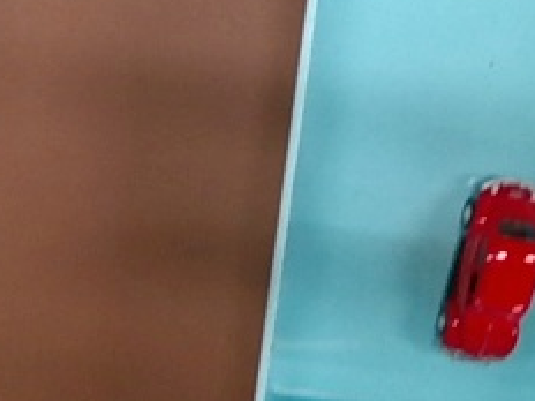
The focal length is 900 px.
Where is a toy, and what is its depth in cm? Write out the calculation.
Location: (506, 217)
Opposite edges: (474, 355), (515, 183)
Size in pixels = √((515 - 474)² + (355 - 183)²) = 177 px
Real size ≈ 10.5 cm
Distance from the camera = focal length × real size / size in pixels = 900 × 10.5 / 177 = 53.4 cm
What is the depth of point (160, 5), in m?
0.517
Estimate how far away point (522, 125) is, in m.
0.530
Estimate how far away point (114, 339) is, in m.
0.560
